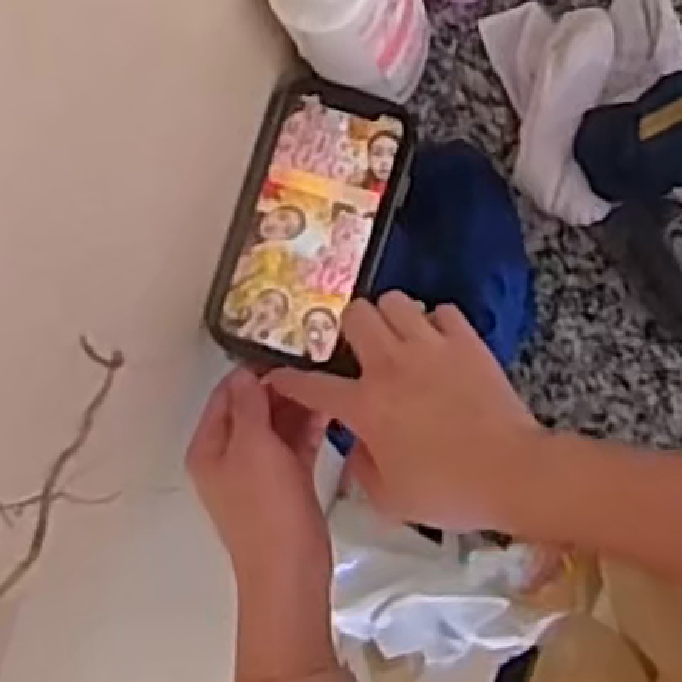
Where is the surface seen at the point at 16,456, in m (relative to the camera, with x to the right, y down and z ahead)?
(-0.129, 0.047, 0.512)

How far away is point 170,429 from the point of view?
656 millimetres

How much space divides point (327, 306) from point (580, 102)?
18.1 cm

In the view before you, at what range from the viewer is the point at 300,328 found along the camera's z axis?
2.151 ft

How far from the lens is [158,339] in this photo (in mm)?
622

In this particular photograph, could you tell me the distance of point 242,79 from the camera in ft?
2.031

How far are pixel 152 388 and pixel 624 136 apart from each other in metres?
0.278

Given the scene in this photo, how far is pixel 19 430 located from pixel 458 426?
19.0 cm

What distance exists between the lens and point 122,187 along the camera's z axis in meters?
0.538

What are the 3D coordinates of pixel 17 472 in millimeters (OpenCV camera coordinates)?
(-129, 53, 512)

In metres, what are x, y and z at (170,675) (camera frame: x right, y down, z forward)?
(-0.103, 0.208, 0.777)

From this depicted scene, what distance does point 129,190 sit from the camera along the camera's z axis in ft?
1.788

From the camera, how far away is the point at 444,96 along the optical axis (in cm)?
71.8

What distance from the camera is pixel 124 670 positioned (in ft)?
2.358

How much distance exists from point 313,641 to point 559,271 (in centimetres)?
26.2

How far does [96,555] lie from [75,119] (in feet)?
0.801

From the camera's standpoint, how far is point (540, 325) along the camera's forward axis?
0.697m
